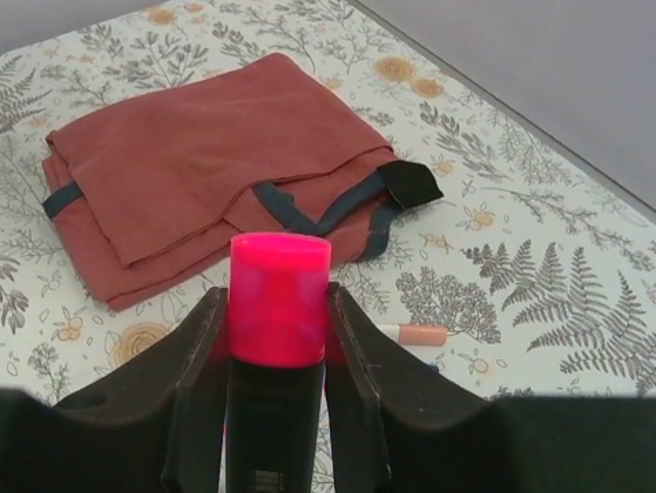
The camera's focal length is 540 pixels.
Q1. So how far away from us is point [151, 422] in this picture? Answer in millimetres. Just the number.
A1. 60

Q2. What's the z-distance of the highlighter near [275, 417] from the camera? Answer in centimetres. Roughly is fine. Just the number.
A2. 14

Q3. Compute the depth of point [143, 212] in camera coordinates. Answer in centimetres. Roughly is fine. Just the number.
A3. 37

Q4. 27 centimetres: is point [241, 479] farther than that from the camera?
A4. no

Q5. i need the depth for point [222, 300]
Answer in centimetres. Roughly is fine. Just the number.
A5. 13

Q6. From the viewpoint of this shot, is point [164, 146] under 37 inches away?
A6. yes

